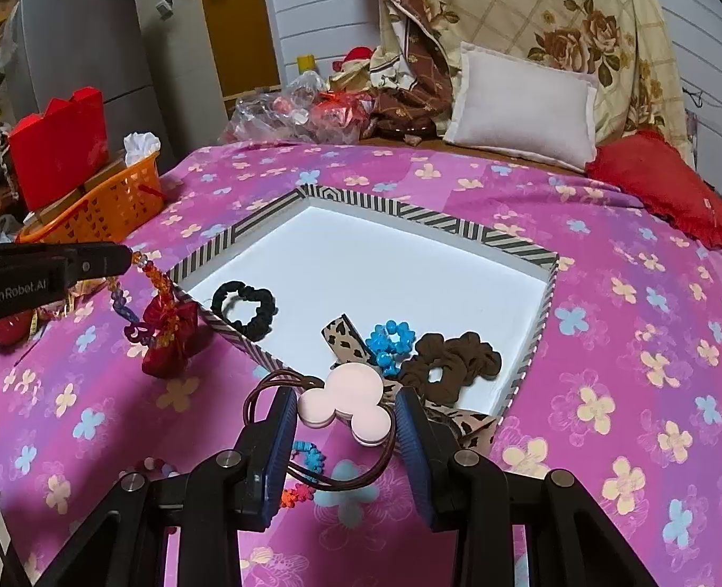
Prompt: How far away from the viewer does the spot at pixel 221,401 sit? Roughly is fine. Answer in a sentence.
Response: It's roughly 23 centimetres from the lens.

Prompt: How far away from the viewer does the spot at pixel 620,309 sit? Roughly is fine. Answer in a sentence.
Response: It's roughly 26 centimetres from the lens.

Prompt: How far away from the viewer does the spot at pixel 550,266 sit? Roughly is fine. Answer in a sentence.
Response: It's roughly 28 centimetres from the lens.

